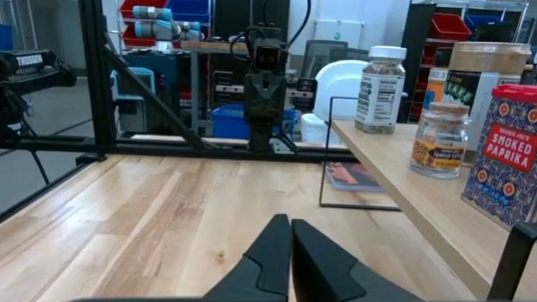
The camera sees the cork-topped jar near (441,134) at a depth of 266 mm.
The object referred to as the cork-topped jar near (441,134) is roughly 61 mm long.
